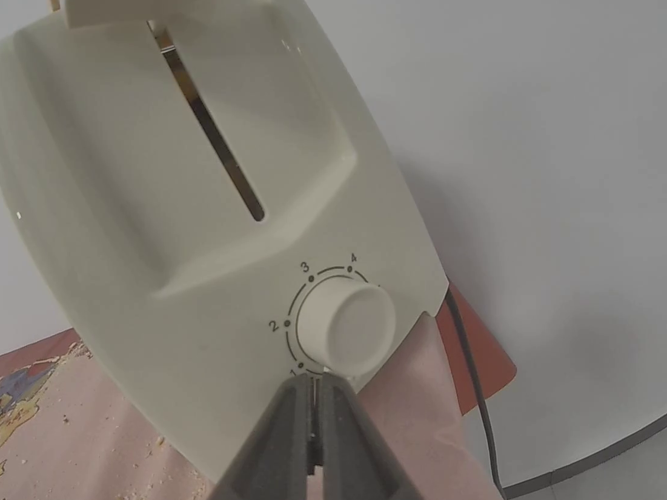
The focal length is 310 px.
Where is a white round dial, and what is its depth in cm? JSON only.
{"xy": [341, 325], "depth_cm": 8.1}
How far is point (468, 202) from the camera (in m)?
0.27
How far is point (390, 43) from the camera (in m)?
0.23
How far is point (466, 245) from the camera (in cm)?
28.7
